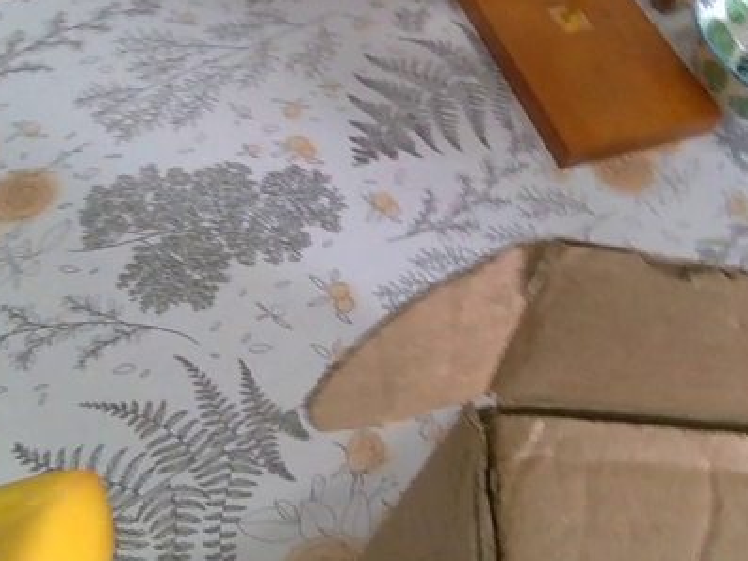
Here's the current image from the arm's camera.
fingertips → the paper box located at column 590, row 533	2.7 inches
